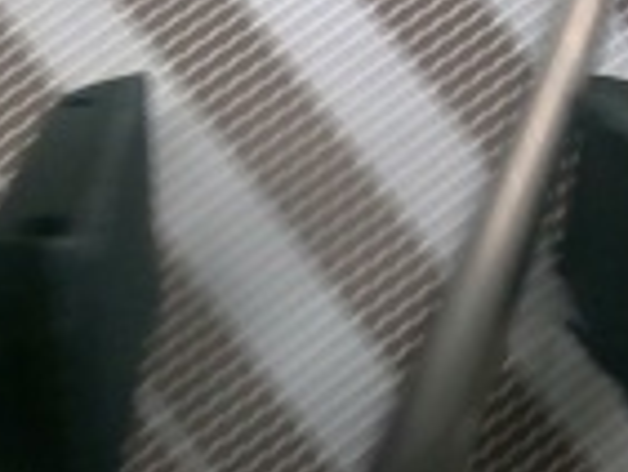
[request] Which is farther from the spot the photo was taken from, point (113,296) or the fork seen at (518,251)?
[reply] The fork seen at (518,251) is deeper.
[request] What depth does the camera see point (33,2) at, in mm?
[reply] Roughly 109 millimeters from the viewpoint.
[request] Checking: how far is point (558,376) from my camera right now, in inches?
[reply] I'd estimate 4.2 inches.
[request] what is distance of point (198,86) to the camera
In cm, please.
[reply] Roughly 10.9 centimeters from the viewpoint.
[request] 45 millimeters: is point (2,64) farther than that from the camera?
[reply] Yes.
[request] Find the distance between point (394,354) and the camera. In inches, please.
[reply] Its depth is about 4.2 inches.
